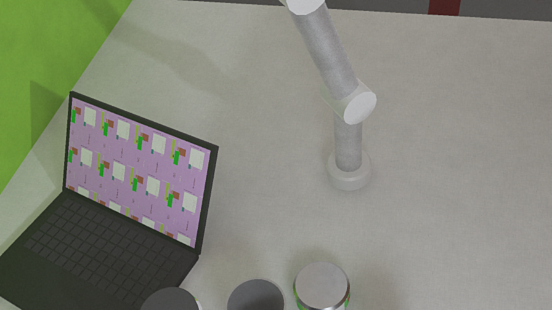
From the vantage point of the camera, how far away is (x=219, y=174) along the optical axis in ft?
3.429

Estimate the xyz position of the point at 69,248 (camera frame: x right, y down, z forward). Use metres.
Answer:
(-0.350, 0.158, 0.958)

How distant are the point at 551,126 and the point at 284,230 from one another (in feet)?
1.732

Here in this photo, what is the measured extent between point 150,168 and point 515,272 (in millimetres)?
597

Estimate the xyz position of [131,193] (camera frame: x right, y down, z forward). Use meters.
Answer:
(-0.246, 0.066, 0.963)

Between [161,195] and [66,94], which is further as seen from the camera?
[66,94]

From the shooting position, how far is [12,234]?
3.301 ft

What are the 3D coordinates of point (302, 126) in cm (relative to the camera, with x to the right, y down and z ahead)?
(5.1, -5.6, 110.1)

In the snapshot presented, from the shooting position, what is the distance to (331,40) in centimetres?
73.6

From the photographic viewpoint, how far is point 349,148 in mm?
925

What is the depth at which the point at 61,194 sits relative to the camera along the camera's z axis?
1.038 m

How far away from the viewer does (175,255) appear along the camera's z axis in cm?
92.6

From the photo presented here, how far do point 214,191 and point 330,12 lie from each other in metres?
0.561

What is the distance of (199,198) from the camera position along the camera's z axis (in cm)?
89.6

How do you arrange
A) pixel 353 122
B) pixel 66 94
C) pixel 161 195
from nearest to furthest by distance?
pixel 353 122 → pixel 161 195 → pixel 66 94

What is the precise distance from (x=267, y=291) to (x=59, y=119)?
64.5 centimetres

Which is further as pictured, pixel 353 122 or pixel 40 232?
pixel 40 232

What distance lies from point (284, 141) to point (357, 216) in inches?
8.54

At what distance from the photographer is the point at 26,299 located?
904 mm

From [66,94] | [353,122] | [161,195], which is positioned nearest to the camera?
[353,122]

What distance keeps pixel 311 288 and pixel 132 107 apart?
581mm

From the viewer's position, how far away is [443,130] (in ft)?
3.466

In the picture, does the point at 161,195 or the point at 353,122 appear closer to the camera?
the point at 353,122
